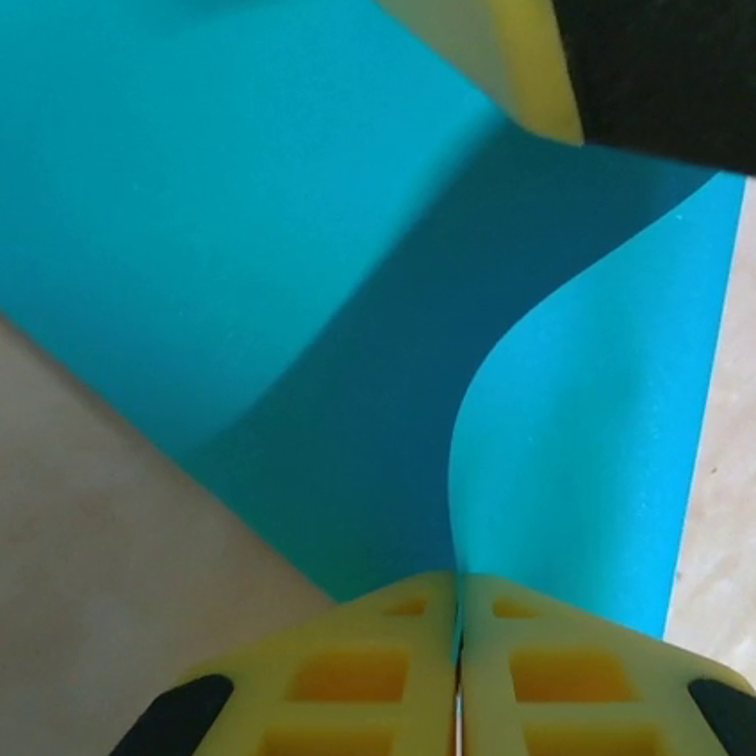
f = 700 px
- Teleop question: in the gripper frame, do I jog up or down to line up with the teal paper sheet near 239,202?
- up
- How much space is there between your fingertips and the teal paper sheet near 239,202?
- 59 mm
